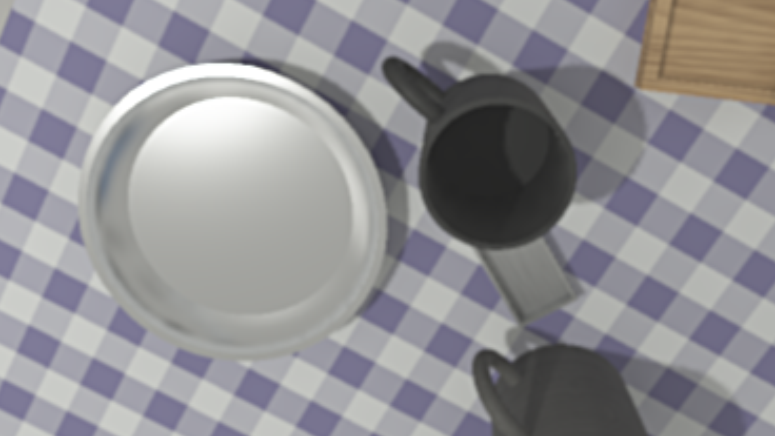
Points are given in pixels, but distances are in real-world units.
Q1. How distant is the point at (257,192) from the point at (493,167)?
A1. approximately 13.6 cm

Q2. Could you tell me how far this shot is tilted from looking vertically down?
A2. approximately 20 degrees

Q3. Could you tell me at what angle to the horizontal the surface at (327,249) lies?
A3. approximately 0 degrees

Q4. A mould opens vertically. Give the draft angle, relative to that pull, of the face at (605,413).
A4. approximately 1 degree

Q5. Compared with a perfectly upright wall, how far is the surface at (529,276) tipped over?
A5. approximately 90 degrees

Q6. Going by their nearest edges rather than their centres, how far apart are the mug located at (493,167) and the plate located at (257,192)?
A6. approximately 2.6 cm

